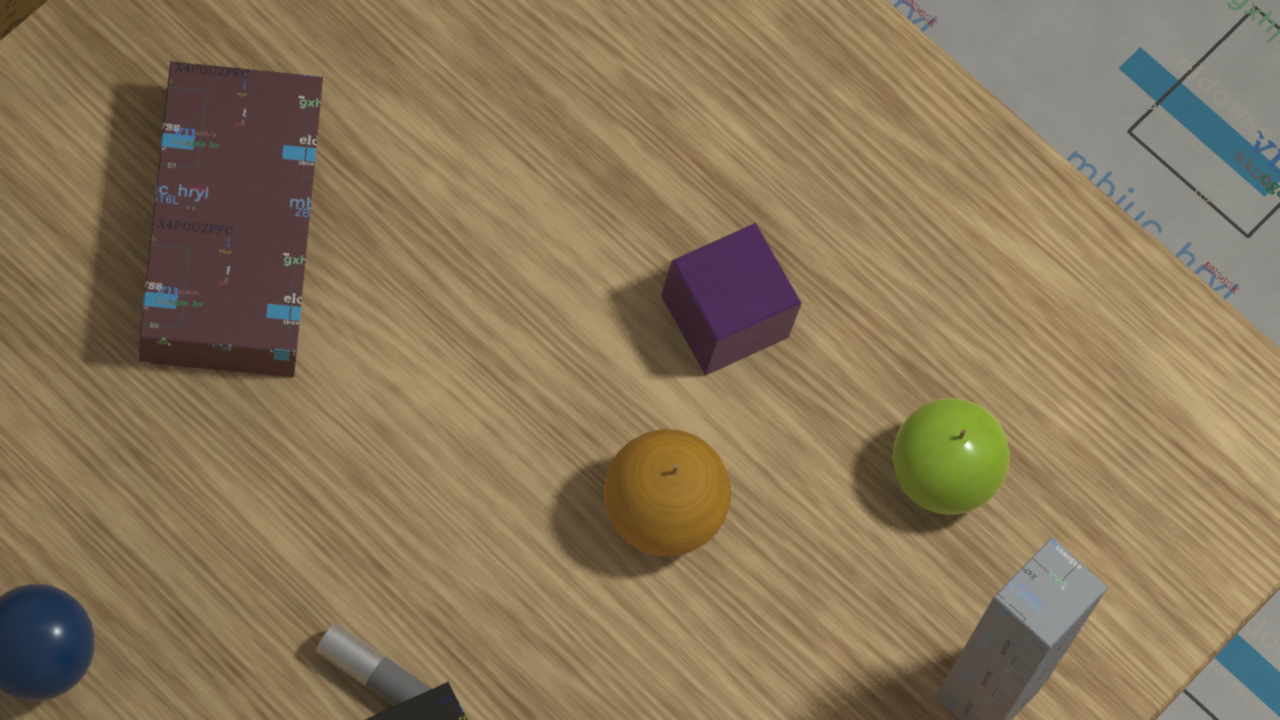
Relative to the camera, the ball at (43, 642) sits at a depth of 8.0ft.
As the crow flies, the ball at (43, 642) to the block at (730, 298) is 1.5ft.
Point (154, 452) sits 8.4ft from the camera.
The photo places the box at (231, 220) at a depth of 8.5ft.
